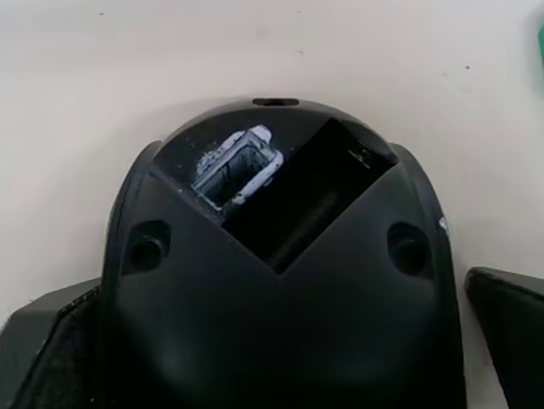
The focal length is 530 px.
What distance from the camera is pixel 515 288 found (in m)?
0.084

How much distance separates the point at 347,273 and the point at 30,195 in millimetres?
66

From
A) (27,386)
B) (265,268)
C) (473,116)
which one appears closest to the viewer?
(27,386)

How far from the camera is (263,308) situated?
0.255ft

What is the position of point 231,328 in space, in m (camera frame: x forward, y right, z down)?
(0.076, -0.006, 0.018)

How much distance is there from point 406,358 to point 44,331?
0.051 meters

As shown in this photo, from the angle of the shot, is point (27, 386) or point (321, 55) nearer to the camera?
point (27, 386)

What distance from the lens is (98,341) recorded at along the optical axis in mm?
81

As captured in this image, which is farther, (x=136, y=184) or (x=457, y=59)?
(x=457, y=59)

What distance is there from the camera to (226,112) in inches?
3.70

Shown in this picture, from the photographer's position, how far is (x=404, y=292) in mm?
81

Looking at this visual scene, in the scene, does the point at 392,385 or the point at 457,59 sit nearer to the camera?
the point at 392,385

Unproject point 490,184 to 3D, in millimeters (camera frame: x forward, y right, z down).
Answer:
(111, 45, -4)

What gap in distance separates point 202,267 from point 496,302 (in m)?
0.049

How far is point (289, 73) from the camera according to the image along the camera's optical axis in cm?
12.0

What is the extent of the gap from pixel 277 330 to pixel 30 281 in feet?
0.170

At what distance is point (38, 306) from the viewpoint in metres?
0.077

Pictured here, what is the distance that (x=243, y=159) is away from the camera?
3.56 inches

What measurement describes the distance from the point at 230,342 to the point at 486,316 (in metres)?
0.046

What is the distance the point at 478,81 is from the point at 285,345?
7.9cm

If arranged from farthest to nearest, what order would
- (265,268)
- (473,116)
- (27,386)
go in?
(473,116) > (265,268) > (27,386)

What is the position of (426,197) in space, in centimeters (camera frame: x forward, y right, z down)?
(9.2, 2.6, -0.1)

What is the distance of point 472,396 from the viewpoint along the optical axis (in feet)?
0.312
